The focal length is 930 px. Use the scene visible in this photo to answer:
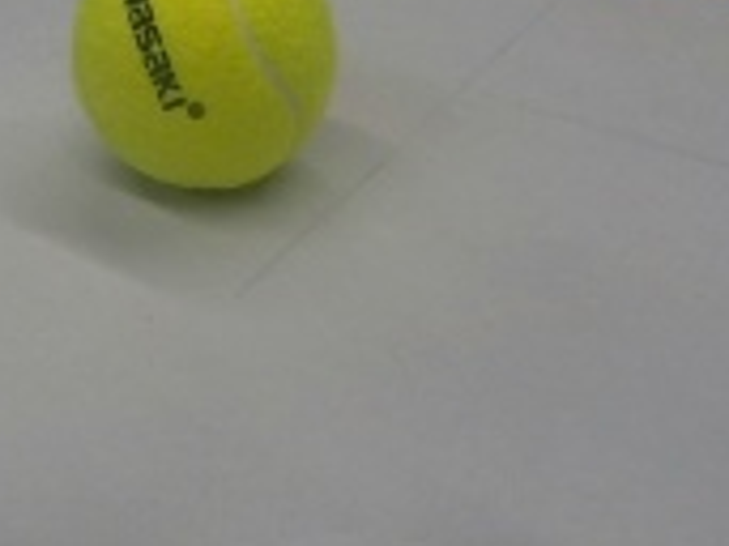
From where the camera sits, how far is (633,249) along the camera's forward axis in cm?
24.6

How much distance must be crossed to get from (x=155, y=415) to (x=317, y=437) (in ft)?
0.106

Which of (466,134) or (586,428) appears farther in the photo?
(466,134)

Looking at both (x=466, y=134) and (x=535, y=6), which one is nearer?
(x=466, y=134)

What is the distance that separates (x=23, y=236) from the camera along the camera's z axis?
220mm

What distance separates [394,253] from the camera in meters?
0.232

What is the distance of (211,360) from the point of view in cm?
19.3

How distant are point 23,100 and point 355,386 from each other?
150 millimetres

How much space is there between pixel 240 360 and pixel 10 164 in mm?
98

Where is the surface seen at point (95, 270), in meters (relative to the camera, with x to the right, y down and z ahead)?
(-0.063, 0.000, 0.213)

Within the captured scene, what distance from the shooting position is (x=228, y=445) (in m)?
0.175

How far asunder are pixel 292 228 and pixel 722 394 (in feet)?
0.349

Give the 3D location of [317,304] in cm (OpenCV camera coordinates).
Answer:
(-1.1, 0.8, 21.3)

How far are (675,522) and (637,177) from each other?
0.127 meters

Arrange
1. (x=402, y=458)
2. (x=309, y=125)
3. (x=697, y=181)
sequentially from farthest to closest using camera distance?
(x=697, y=181), (x=309, y=125), (x=402, y=458)

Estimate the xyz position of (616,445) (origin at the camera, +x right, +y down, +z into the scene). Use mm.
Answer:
(49, 35, 188)

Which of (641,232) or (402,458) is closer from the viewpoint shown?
(402,458)

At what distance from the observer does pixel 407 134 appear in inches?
11.08

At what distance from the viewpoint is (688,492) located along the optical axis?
0.593 ft

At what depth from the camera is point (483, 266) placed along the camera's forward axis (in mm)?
232

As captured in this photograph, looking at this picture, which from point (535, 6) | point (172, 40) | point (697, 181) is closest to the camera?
point (172, 40)

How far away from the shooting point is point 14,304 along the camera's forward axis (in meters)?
0.200
